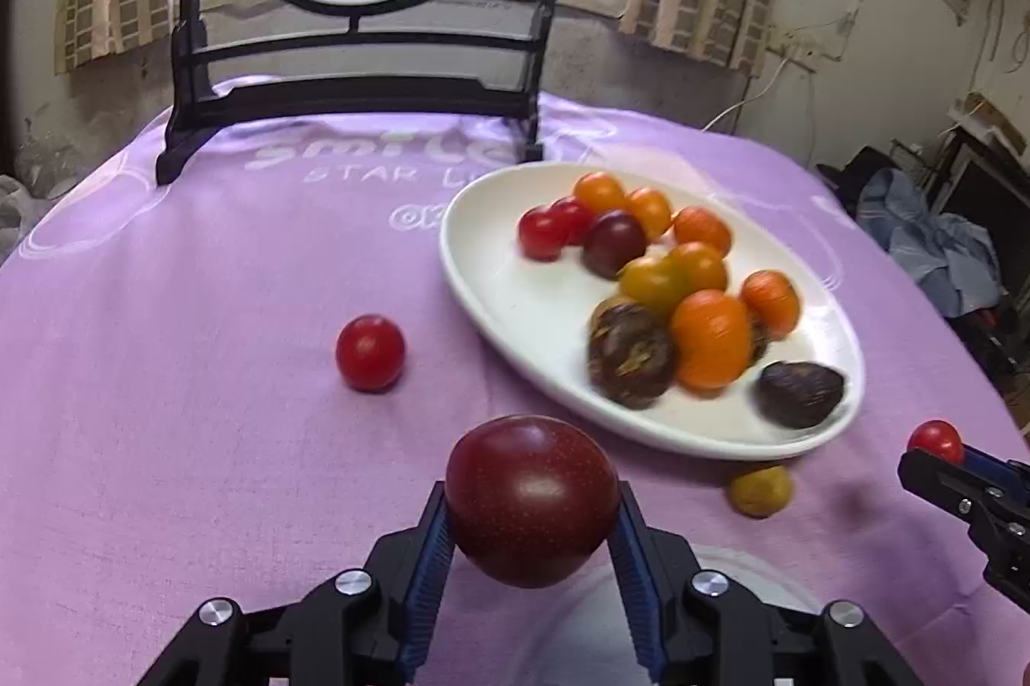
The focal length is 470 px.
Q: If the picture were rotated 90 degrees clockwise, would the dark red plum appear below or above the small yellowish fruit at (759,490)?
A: above
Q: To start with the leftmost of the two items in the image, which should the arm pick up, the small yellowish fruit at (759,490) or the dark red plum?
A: the dark red plum
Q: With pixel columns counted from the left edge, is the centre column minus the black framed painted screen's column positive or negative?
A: positive
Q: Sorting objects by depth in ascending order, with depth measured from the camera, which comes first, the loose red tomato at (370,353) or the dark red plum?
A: the dark red plum
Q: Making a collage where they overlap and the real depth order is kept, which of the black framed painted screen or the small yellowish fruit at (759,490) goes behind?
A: the black framed painted screen
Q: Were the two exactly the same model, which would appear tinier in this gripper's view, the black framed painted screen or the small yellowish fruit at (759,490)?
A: the black framed painted screen
